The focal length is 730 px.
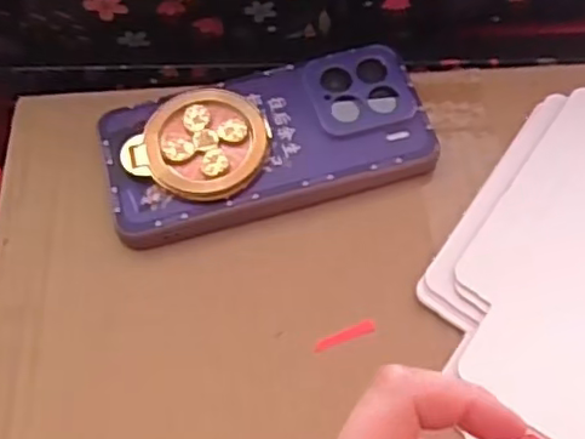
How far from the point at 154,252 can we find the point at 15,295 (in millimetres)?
63

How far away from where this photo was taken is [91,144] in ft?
1.137

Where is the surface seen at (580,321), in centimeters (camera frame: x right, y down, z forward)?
(11.9, 4.2, 30.0)

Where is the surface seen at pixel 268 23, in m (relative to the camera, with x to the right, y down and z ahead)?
(-0.012, -0.101, 0.376)

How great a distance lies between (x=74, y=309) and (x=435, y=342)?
0.511 ft

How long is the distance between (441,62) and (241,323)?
0.174 meters

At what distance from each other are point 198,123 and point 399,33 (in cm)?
13.2

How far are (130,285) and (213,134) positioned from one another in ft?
0.257

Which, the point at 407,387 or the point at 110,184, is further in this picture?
the point at 110,184

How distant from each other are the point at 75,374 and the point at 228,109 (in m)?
0.136

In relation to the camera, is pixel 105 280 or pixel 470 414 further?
pixel 105 280

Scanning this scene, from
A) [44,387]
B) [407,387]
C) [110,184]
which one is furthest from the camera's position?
[110,184]

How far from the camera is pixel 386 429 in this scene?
7.90 inches

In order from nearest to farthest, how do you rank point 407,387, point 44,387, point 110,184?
point 407,387, point 44,387, point 110,184

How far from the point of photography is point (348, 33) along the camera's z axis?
384 millimetres

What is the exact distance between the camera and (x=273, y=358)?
30.3cm

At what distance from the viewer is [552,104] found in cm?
35.4

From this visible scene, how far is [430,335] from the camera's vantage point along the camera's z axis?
0.307m

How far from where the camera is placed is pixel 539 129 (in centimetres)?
34.6

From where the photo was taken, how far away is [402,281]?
0.318 meters

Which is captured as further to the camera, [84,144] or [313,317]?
[84,144]

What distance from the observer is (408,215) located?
0.335 meters

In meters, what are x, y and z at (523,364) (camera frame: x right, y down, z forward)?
(0.092, 0.058, 0.290)
